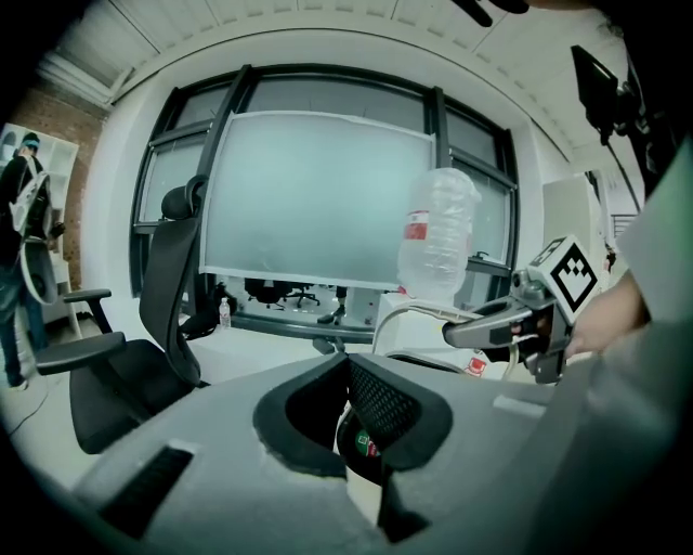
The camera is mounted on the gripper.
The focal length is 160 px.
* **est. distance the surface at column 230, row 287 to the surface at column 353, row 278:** 0.949 m
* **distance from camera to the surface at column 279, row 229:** 1.019 m
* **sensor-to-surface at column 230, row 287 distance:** 1.103 m
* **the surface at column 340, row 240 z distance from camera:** 1.063 m
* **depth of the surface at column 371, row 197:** 1.038 m
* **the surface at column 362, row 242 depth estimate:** 1.078 m
